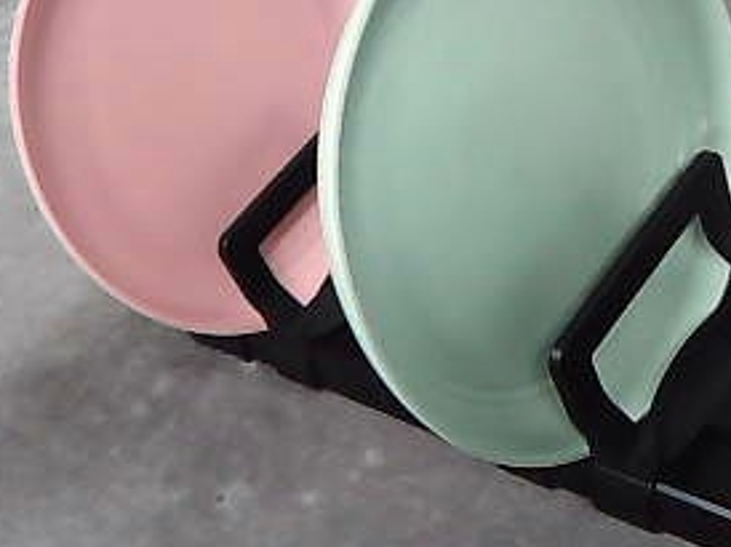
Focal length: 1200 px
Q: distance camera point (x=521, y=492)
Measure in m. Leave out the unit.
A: 0.450
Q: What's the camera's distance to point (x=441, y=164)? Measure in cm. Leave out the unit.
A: 40.2
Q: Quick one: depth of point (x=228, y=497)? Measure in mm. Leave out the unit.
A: 494
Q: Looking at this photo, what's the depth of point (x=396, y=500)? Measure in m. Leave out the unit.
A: 0.465
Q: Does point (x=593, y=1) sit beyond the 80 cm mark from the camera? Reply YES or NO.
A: NO.
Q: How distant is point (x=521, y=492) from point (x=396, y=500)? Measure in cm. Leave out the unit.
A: 4.9
